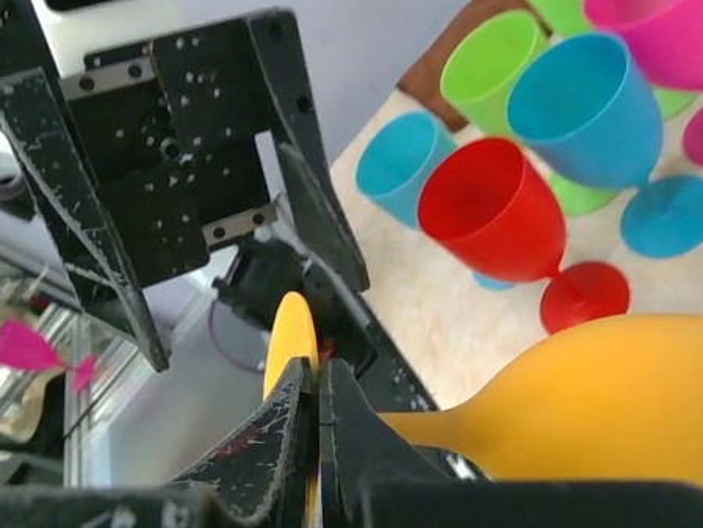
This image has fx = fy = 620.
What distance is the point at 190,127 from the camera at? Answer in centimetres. 25.8 centimetres
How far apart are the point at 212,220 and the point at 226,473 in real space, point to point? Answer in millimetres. 221 millimetres
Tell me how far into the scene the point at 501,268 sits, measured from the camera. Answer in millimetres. 409 millimetres
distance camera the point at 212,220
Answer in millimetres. 284 millimetres
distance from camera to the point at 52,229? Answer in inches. 9.5 inches
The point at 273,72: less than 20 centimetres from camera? no
